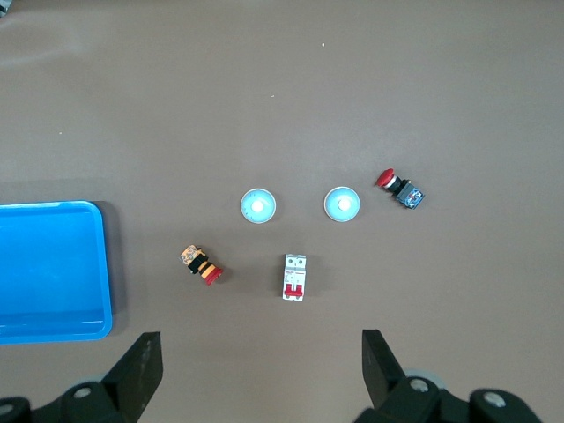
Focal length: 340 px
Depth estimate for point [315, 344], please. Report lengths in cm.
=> About 64.6 centimetres.
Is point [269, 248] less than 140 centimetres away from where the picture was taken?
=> yep
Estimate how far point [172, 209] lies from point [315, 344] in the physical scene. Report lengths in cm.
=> Roughly 37.2 centimetres.
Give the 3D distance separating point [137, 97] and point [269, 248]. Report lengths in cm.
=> Somewhere around 37.2 centimetres.
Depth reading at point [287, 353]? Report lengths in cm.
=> The depth is 65.0 centimetres.
